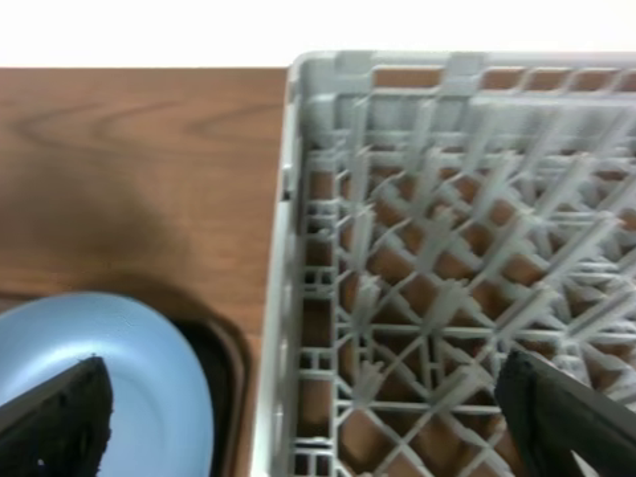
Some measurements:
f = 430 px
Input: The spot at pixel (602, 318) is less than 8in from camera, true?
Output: no
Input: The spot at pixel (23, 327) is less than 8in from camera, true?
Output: no
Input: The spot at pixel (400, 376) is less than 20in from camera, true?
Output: yes
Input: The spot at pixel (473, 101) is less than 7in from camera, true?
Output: no
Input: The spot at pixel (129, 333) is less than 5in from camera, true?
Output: no
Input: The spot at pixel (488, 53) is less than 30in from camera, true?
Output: yes
